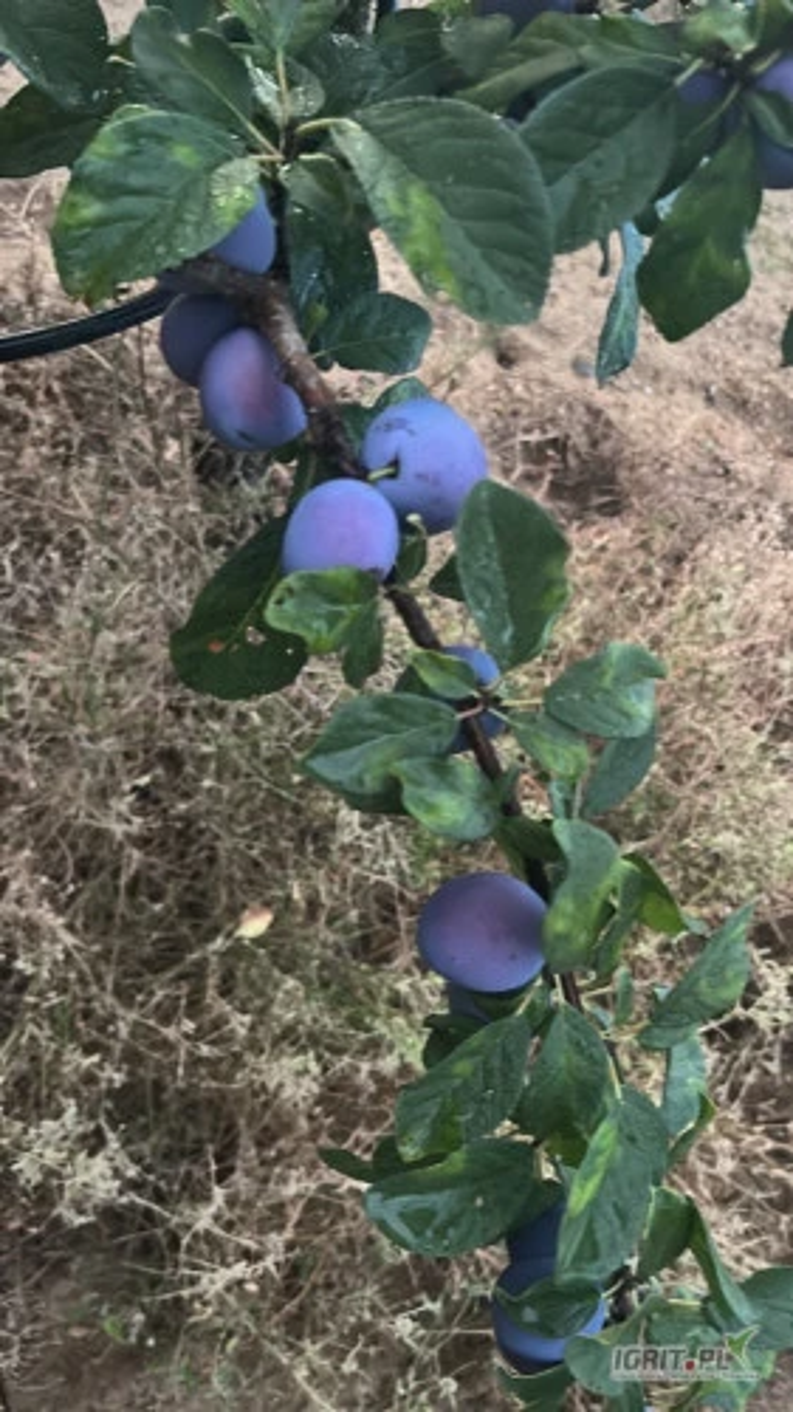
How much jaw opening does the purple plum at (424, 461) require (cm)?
4.1 cm

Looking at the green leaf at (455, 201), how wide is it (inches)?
2.0 in

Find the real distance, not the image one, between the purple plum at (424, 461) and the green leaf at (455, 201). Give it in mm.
83 mm

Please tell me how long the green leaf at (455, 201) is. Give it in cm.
8.0 cm

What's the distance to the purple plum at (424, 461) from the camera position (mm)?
761 mm

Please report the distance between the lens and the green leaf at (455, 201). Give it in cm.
73.6 cm

